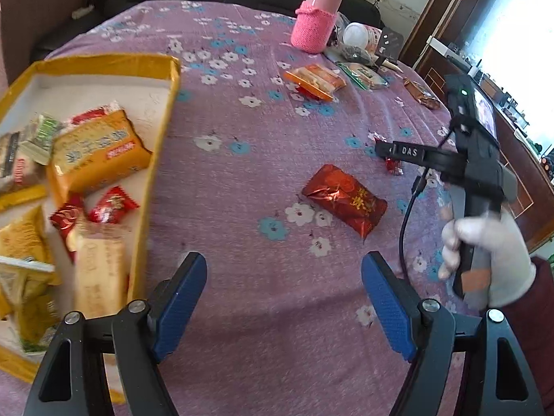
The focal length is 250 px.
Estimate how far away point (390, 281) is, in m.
0.087
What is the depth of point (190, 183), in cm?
20.1
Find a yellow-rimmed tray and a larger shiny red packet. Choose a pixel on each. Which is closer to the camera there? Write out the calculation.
Yellow-rimmed tray: pixel (144, 96), depth ~ 24.2 cm
Larger shiny red packet: pixel (344, 200), depth ~ 21.3 cm
Compare the depths: 21.3 < 24.2
Answer: larger shiny red packet
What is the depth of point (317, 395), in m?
0.125
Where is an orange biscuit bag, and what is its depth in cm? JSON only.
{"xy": [97, 154], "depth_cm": 16.1}
